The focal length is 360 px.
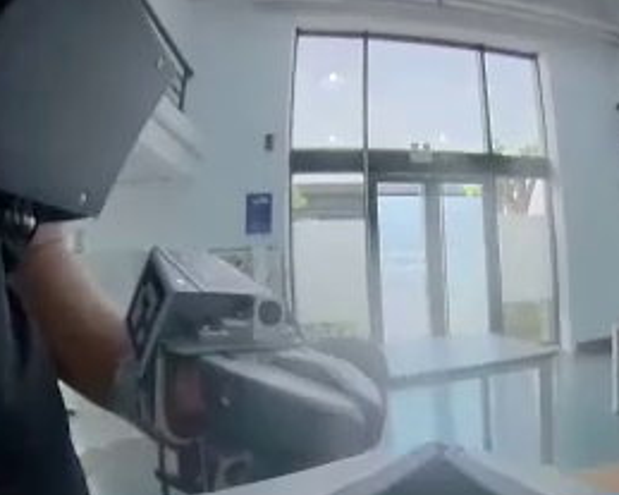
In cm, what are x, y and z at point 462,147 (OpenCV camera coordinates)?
(260.2, -182.9, 582.5)

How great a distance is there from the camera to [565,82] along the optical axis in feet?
17.754

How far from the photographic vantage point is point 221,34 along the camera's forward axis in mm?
5927

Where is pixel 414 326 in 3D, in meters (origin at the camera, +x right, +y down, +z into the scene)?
(1.685, 1.325, 5.706)

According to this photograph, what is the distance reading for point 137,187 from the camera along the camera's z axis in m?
5.720

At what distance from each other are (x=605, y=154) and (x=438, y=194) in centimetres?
358.5

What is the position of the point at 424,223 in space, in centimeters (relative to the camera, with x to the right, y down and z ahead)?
(188.6, -41.5, 581.8)

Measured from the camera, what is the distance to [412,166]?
19.256ft

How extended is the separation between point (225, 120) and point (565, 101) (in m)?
6.122

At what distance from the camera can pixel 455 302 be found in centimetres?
567.7

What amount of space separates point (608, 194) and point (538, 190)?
4.745 ft

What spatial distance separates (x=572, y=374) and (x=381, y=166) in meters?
4.504

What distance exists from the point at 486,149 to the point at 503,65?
1897 mm

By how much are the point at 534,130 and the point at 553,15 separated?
2.332 m

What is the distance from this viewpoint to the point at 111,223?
5.700m

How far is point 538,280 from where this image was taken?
5.551 meters

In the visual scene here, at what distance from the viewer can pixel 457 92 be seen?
19.398 feet

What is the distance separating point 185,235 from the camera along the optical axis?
5602 millimetres
